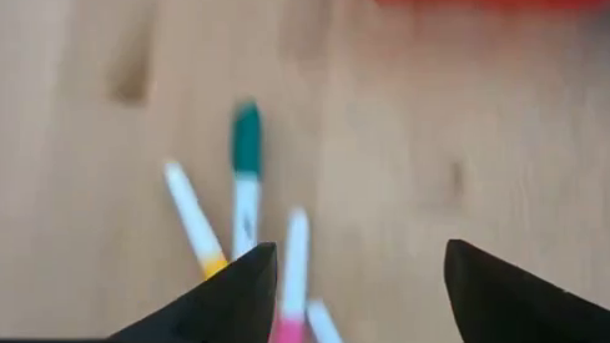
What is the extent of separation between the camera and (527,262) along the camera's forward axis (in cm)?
19.9

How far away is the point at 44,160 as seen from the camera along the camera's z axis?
21.1cm

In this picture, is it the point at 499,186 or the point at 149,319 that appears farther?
the point at 499,186

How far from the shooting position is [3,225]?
0.675 ft

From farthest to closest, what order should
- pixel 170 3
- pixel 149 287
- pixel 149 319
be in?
pixel 170 3 > pixel 149 287 > pixel 149 319

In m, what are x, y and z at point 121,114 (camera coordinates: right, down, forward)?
(-0.095, -0.030, 0.214)

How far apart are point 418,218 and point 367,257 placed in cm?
3.3

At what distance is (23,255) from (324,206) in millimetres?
153

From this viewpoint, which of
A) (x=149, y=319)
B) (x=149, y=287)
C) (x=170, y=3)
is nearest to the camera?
(x=149, y=319)

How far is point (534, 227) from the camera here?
0.20 meters

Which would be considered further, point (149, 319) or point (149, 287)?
point (149, 287)

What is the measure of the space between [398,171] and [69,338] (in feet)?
0.60

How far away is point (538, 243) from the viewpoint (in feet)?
0.66

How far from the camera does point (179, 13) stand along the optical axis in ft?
0.73

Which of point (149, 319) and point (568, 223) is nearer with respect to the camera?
point (149, 319)

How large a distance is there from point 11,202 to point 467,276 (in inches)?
8.66

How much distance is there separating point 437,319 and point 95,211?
0.18m

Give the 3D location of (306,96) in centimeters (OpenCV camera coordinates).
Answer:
(0.1, -3.9, 21.4)

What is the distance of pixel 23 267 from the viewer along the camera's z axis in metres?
0.20

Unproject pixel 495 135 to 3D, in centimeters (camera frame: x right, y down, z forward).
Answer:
(10.1, -1.9, 20.9)

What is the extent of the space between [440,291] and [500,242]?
0.131 ft

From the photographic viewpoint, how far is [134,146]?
21.2 centimetres

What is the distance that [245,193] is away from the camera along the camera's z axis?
202 millimetres
